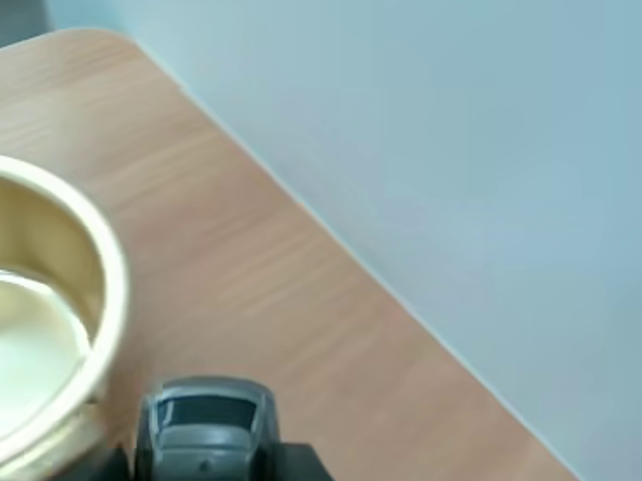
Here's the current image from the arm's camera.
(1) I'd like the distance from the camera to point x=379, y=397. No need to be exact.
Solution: About 35 centimetres.
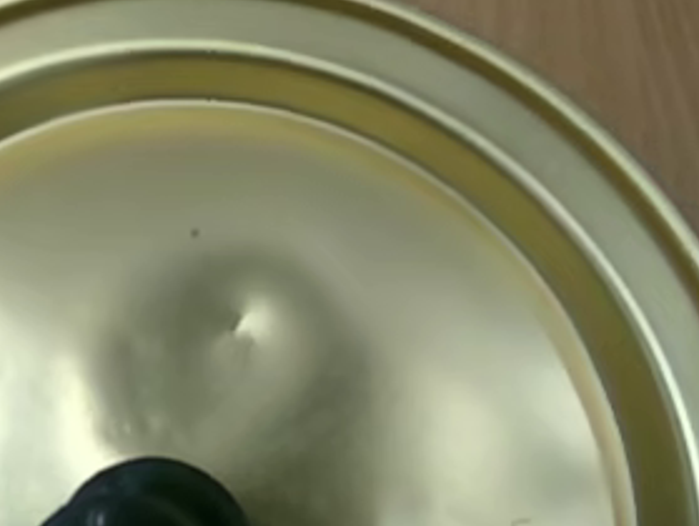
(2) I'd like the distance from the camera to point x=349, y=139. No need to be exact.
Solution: About 15 centimetres.
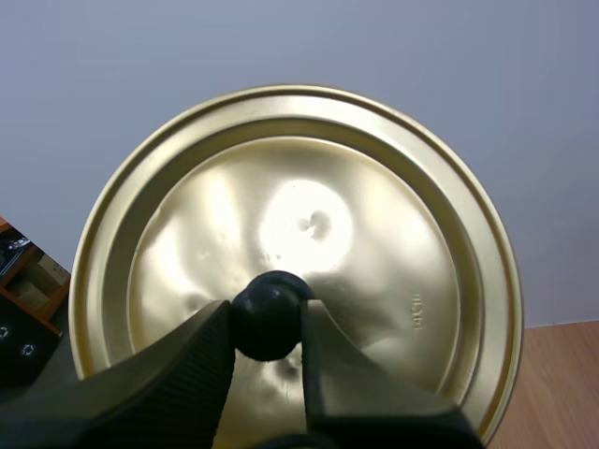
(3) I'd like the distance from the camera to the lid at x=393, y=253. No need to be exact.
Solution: About 15 centimetres.
